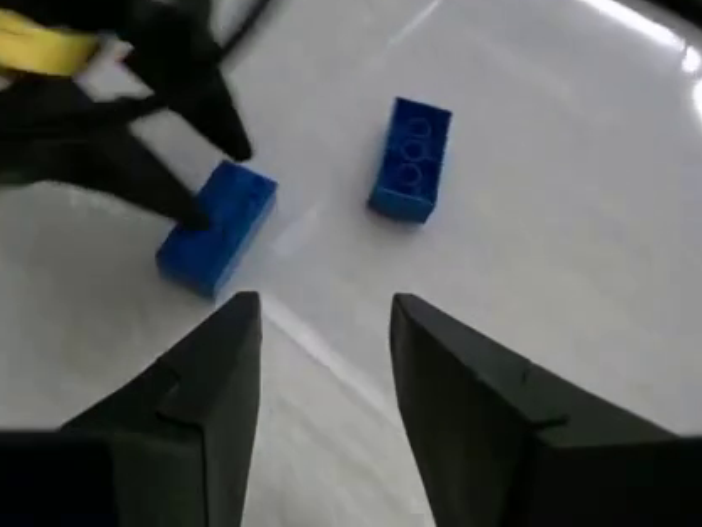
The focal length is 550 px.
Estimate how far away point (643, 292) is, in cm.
28.3
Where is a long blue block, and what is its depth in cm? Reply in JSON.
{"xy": [199, 255], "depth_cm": 25.8}
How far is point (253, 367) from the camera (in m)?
0.089
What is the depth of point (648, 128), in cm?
33.8
